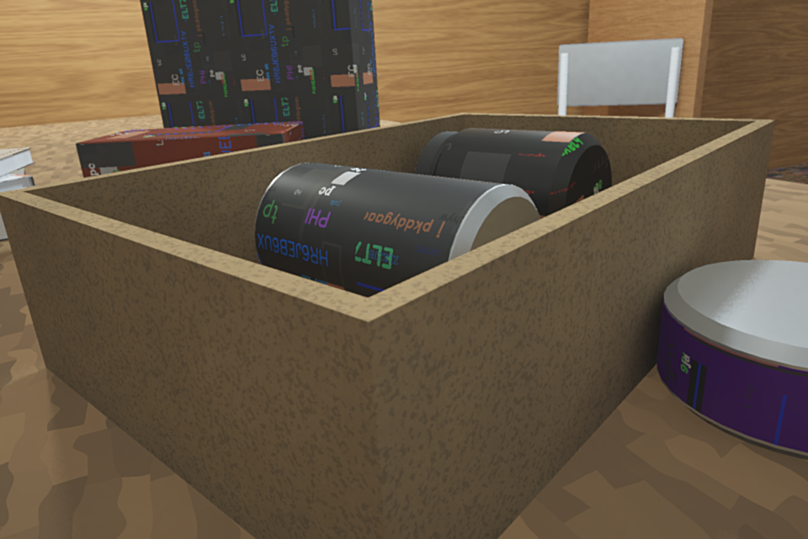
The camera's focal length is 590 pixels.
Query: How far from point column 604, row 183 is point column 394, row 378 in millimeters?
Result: 264 mm.
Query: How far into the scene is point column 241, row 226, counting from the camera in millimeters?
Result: 299 mm.
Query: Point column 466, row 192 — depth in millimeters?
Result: 215 mm.
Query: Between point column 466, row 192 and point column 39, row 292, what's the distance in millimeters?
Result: 164 mm.
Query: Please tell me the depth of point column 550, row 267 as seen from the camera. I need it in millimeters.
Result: 141 mm.
